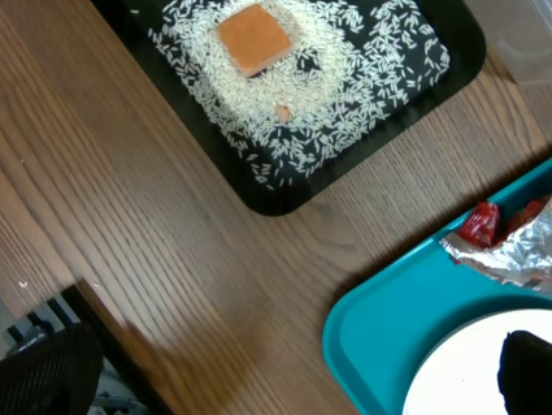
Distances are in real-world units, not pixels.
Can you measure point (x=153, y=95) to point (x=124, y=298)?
Roughly 161 mm.
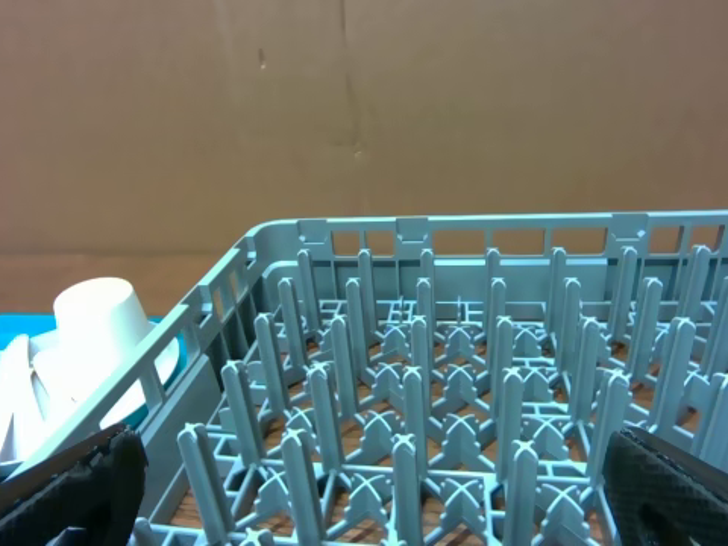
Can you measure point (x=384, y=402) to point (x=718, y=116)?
Roughly 472 mm.
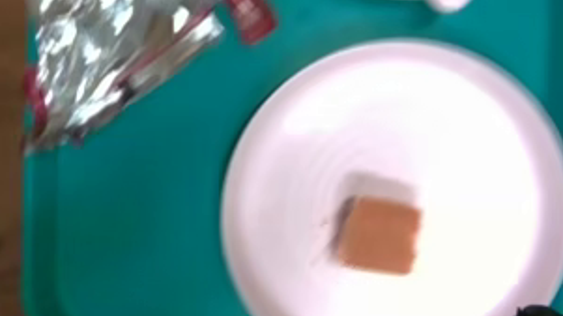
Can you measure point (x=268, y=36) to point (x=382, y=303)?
Roughly 163 mm.
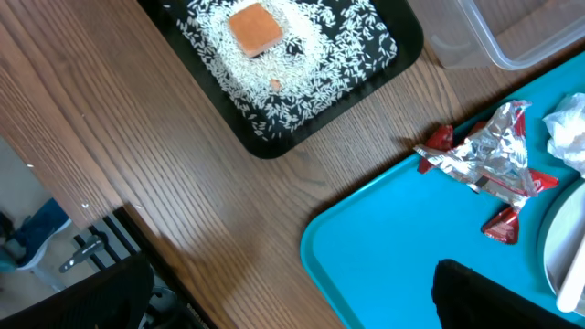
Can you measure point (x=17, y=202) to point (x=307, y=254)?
Roughly 1368 mm.
